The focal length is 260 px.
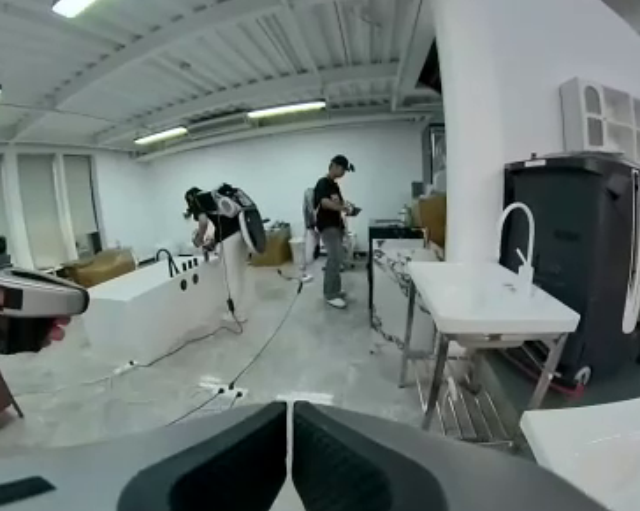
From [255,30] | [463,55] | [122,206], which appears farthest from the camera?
[122,206]

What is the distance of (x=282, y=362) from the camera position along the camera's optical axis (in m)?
1.81

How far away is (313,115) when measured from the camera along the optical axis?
4187mm

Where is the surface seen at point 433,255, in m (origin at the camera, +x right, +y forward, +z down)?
(0.724, 1.647, -0.006)

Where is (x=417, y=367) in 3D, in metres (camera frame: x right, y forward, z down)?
(0.673, 1.673, 0.755)

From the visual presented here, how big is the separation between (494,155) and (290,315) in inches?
84.84

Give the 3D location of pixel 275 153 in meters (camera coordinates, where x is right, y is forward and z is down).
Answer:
(-0.777, 4.566, -1.823)

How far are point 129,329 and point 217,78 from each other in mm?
3137

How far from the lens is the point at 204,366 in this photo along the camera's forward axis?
175.1cm

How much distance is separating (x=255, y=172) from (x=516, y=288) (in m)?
4.53

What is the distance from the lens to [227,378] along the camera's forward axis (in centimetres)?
162.2

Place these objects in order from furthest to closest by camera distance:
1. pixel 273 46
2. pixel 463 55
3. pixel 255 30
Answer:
pixel 273 46 > pixel 255 30 > pixel 463 55

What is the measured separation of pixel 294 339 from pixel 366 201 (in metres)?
3.11

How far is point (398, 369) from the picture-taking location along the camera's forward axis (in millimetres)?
1678

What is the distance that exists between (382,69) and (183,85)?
8.316 ft

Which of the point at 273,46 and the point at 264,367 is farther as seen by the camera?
the point at 273,46

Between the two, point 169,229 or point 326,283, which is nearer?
point 326,283

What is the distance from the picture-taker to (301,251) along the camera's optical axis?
4.59 m

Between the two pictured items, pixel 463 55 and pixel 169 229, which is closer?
pixel 463 55

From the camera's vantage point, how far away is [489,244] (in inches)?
50.99

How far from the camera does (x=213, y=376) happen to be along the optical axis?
1.63 meters

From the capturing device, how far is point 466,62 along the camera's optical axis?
112.5 cm

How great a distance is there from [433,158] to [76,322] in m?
4.60
